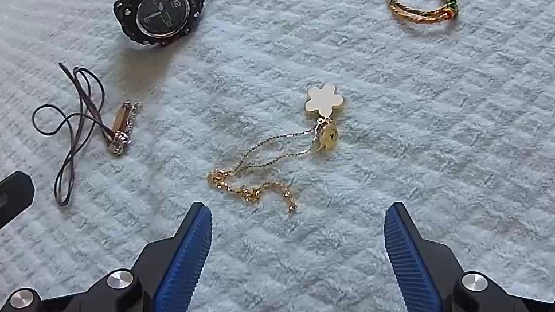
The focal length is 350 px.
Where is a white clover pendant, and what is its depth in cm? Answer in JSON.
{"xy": [325, 100], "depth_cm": 18.3}
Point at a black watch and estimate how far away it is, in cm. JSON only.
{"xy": [160, 7], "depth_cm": 21.9}
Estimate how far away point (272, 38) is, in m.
0.216
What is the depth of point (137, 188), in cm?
18.3
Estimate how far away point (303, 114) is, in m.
0.183
